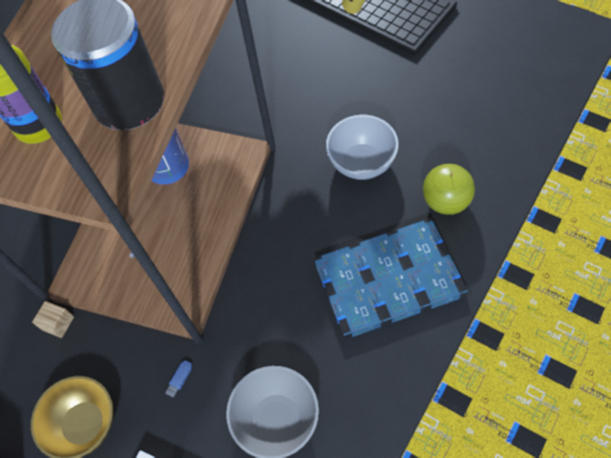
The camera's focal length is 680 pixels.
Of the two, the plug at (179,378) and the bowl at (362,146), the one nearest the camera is the plug.
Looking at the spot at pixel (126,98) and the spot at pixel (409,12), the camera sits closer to the spot at pixel (126,98).
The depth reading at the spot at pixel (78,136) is 67.5cm.
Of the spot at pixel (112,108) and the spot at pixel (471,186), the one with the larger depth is the spot at pixel (471,186).
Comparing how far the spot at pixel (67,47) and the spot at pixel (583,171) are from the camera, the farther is the spot at pixel (583,171).
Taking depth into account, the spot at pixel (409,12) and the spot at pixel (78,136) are 66.6cm apart.
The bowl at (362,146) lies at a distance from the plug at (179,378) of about 43.4cm.
